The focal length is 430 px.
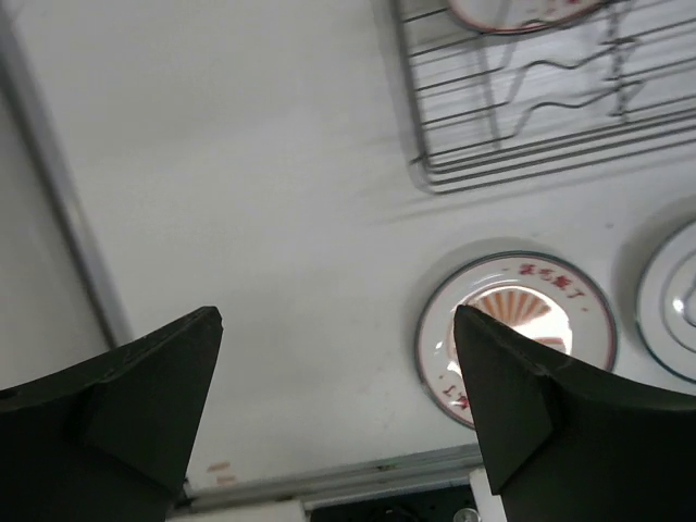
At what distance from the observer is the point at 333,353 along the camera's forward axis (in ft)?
1.552

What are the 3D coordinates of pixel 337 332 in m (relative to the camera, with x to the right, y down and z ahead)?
(-0.015, 0.071, 0.467)

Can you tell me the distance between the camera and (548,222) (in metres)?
0.419

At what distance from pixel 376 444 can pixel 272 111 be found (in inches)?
15.05

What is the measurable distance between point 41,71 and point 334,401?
0.477 m

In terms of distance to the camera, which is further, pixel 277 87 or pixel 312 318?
pixel 312 318

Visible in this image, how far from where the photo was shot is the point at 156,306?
486 mm

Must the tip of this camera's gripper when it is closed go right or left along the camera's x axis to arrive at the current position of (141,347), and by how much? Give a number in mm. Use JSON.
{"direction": "left", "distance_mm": 45}

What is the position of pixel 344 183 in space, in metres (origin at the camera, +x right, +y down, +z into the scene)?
(-0.007, -0.085, 0.433)

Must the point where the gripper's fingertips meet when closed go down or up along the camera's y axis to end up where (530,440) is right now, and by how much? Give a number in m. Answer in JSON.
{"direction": "down", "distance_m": 0.019}

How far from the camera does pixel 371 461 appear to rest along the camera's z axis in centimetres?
49.6

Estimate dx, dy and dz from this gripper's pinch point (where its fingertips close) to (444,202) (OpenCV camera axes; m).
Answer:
(0.099, -0.081, 0.277)

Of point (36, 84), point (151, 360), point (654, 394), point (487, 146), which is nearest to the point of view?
point (654, 394)

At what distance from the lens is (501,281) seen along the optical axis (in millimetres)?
428

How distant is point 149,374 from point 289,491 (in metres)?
0.489

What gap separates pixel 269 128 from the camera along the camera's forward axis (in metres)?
0.430

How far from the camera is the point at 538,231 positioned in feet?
1.383

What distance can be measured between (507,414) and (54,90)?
0.545 meters

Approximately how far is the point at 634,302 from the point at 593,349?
61mm

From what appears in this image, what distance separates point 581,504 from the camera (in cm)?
7.2

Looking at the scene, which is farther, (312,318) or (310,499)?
(310,499)

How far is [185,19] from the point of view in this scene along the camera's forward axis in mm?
418

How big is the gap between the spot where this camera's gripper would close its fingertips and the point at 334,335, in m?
0.324

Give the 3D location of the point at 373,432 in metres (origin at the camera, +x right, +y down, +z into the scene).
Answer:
(0.026, 0.189, 0.487)

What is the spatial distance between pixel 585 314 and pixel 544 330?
0.138ft

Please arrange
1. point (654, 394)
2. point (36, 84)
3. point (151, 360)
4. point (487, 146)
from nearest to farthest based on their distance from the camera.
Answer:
1. point (654, 394)
2. point (151, 360)
3. point (487, 146)
4. point (36, 84)

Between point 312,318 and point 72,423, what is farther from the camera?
point 312,318
